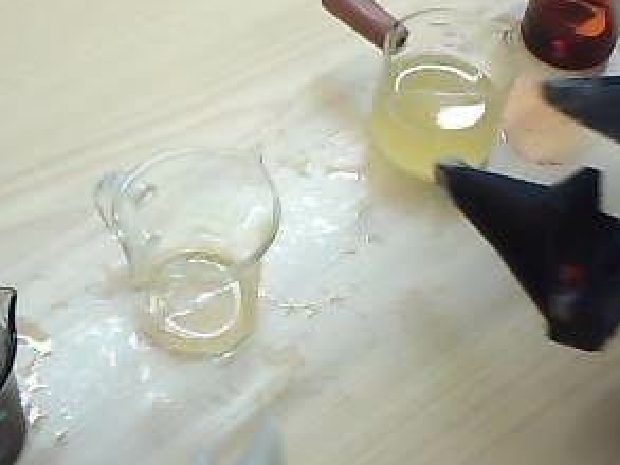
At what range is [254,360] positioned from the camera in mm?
381

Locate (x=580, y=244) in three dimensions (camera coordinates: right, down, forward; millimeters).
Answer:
(89, 4, 320)

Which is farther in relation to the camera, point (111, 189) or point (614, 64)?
point (614, 64)

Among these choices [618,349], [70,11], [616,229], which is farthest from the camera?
[70,11]

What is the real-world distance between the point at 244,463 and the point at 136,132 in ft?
0.542

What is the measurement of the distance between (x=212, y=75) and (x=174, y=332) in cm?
14.4

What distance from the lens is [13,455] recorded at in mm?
343

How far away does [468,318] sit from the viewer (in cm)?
40.1

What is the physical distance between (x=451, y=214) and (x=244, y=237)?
3.72 inches

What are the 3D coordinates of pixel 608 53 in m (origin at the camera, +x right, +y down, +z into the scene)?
(0.156, -0.093, 0.496)

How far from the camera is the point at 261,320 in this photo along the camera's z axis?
391 mm

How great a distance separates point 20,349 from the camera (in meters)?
0.373

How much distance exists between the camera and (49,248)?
40.1 cm

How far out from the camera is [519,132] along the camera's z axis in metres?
0.465

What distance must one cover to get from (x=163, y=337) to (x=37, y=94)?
0.478 feet

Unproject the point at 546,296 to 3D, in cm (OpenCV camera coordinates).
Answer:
(8.2, 2.2, 33.8)

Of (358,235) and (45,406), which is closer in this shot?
(45,406)

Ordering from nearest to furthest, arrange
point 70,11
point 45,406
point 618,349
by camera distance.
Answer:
point 45,406 → point 618,349 → point 70,11

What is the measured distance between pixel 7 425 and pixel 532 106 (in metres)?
0.289

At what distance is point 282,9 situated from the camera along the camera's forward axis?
19.74 inches

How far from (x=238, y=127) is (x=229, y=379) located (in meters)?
0.129

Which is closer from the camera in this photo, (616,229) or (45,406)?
(616,229)

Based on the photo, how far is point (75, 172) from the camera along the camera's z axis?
42.6 cm
